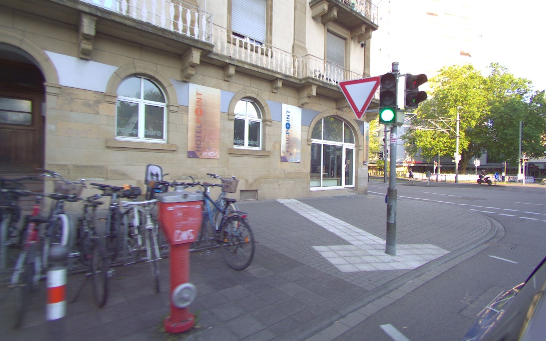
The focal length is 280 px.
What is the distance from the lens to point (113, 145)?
23.9 ft

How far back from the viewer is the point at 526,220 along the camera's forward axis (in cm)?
862

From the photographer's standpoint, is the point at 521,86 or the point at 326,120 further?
the point at 521,86

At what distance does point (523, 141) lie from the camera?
42.2m

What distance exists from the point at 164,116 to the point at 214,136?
5.33 ft

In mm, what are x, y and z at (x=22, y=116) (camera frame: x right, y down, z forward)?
(-7289, -1442, 8329)

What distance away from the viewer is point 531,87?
159ft

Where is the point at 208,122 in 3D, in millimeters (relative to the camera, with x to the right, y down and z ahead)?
(-1947, -1371, 9032)

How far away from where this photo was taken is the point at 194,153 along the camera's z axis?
8.74 meters

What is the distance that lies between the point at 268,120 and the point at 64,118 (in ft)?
20.5

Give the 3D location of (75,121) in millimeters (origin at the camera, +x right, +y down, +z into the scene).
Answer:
(-4670, -1053, 6800)

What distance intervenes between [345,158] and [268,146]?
5171 mm

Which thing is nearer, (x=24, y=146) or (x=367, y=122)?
(x=24, y=146)

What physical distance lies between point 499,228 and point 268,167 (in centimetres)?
705

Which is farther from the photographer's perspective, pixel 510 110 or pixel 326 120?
pixel 510 110

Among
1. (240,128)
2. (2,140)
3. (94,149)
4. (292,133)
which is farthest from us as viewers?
(240,128)

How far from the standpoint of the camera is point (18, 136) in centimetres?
825

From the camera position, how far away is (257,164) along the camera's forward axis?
1033 centimetres

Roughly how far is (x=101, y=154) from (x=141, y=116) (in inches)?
110

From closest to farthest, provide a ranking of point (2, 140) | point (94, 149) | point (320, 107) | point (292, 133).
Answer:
1. point (94, 149)
2. point (2, 140)
3. point (292, 133)
4. point (320, 107)

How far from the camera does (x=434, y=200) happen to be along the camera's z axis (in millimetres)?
13222

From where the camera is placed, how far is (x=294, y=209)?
28.6 feet

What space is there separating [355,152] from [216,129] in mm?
8285
